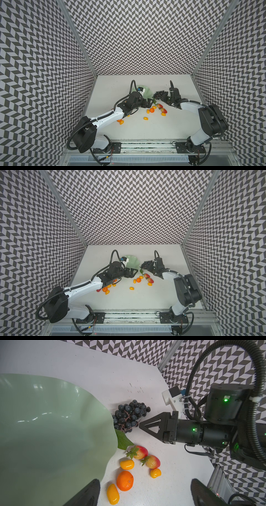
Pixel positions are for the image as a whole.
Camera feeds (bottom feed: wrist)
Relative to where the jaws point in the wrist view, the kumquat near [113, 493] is 12.2 cm down.
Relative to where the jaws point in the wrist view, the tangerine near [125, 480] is 11.0 cm down.
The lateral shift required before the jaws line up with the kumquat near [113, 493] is 5.7 cm to the left.
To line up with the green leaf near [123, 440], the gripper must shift left.
